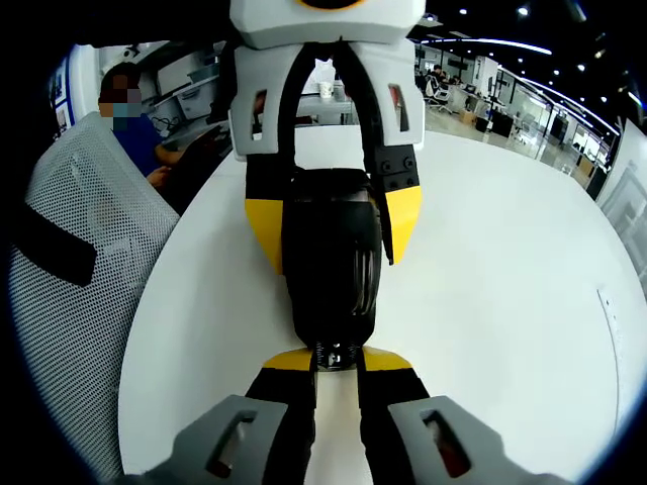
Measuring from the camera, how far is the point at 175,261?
6.89 inches

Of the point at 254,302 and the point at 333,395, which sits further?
the point at 254,302

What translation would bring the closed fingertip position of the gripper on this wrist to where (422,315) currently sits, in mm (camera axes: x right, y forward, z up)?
(60, 12, 14)

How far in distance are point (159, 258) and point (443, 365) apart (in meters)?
0.28

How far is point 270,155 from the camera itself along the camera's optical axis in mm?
95

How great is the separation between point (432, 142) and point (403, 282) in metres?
0.33

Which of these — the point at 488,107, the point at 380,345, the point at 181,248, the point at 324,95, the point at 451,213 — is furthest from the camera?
the point at 488,107

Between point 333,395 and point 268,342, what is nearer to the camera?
point 333,395

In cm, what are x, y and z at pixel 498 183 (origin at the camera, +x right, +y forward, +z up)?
(27.6, 26.4, 10.7)

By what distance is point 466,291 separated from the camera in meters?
0.15

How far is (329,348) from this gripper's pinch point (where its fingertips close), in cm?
2.0

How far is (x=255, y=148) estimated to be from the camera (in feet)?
0.30

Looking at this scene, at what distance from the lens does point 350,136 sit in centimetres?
35.0

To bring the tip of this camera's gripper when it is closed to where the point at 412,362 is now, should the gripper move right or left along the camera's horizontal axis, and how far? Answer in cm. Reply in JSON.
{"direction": "right", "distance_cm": 4.8}

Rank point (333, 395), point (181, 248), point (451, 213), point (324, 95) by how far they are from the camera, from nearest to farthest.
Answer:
point (333, 395)
point (181, 248)
point (451, 213)
point (324, 95)

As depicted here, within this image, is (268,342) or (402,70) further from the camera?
(268,342)

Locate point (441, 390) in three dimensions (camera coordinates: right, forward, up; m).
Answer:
(0.069, 0.101, -0.090)

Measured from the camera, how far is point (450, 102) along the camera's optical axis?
320.5cm

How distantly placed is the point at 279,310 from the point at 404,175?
118mm

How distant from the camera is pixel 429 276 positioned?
15.9cm

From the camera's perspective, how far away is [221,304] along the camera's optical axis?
0.15m

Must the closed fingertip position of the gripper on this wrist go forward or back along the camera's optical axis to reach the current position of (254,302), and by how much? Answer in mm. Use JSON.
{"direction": "forward", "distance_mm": 23}

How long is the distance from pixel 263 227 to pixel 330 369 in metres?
0.09

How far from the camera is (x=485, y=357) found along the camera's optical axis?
0.361ft

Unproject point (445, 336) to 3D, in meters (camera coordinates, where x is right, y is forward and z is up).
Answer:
(0.079, 0.125, -0.062)

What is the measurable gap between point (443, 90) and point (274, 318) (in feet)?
16.81

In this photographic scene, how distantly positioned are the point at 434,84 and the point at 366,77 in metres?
5.10
